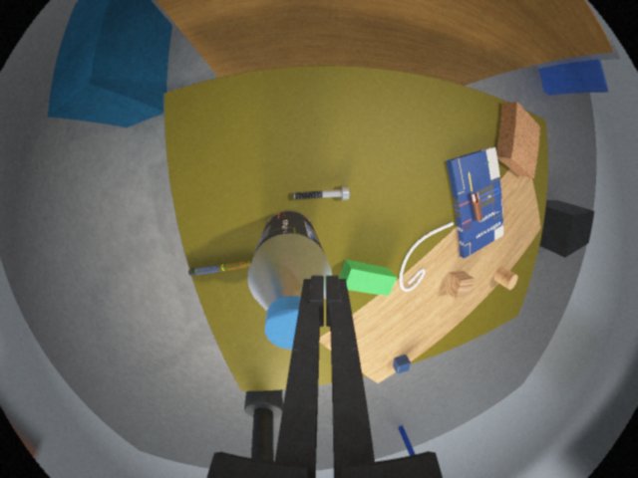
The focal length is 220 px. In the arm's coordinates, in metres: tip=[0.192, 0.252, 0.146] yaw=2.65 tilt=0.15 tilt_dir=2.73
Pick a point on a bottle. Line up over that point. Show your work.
Bottle: pixel (285, 271)
Where the gripper would land: (312, 247)
Error right in the image ~ -0.020 m
Error up in the image ~ -0.007 m
Image right, in the arm's axes = (cos(yaw), sin(yaw)) = (cos(2.65), sin(2.65)) = (-0.882, 0.472)
Image up, in the arm's axes = (-sin(yaw), cos(yaw)) = (-0.472, -0.882)
Move = error right * image right + error up * image up = -0.020 * (-0.882, 0.472) + (-0.007) * (-0.472, -0.882) = (0.021, -0.003) m
Target = tip + move = (0.192, 0.252) + (0.021, -0.003) = (0.213, 0.249) m
Length of the move = sqrt(0.021**2 + (-0.003)**2) = 0.021 m
Lined up before moving (within 0.02 m)? 0.021 >= 0.02, so no
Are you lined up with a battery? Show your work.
Battery: pixel (476, 205)
Where the gripper would land: (312, 247)
Error right in the image ~ 0.273 m
Error up in the image ~ 0.013 m
Image right, in the arm's axes = (cos(yaw), sin(yaw)) = (cos(2.65), sin(2.65)) = (-0.882, 0.472)
Image up, in the arm's axes = (-sin(yaw), cos(yaw)) = (-0.472, -0.882)
Move = error right * image right + error up * image up = 0.273 * (-0.882, 0.472) + 0.013 * (-0.472, -0.882) = (-0.247, 0.117) m
Target = tip + move = (0.192, 0.252) + (-0.247, 0.117) = (-0.055, 0.369) m
Length of the move = sqrt((-0.247)**2 + 0.117**2) = 0.273 m
Lined up (within 0.02 m)? 0.273 >= 0.02, so no
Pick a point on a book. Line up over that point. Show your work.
Book: pixel (488, 189)
Where the gripper would land: (312, 247)
Error right in the image ~ 0.317 m
Error up in the image ~ 0.041 m
Image right, in the arm's axes = (cos(yaw), sin(yaw)) = (cos(2.65), sin(2.65)) = (-0.882, 0.472)
Image up, in the arm's axes = (-sin(yaw), cos(yaw)) = (-0.472, -0.882)
Move = error right * image right + error up * image up = 0.317 * (-0.882, 0.472) + 0.041 * (-0.472, -0.882) = (-0.299, 0.113) m
Target = tip + move = (0.192, 0.252) + (-0.299, 0.113) = (-0.107, 0.365) m
Length of the move = sqrt((-0.299)**2 + 0.113**2) = 0.320 m
Lined up before moving (within 0.02 m)? 0.320 >= 0.02, so no
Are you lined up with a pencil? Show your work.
Pencil: pixel (219, 268)
Where the gripper would land: (312, 247)
Error right in the image ~ -0.118 m
Error up in the image ~ -0.069 m
Image right, in the arm's axes = (cos(yaw), sin(yaw)) = (cos(2.65), sin(2.65)) = (-0.882, 0.472)
Image up, in the arm's axes = (-sin(yaw), cos(yaw)) = (-0.472, -0.882)
Move = error right * image right + error up * image up = -0.118 * (-0.882, 0.472) + (-0.069) * (-0.472, -0.882) = (0.137, 0.005) m
Target = tip + move = (0.192, 0.252) + (0.137, 0.005) = (0.329, 0.257) m
Length of the move = sqrt(0.137**2 + 0.005**2) = 0.137 m
Lined up (within 0.02 m)? 0.137 >= 0.02, so no
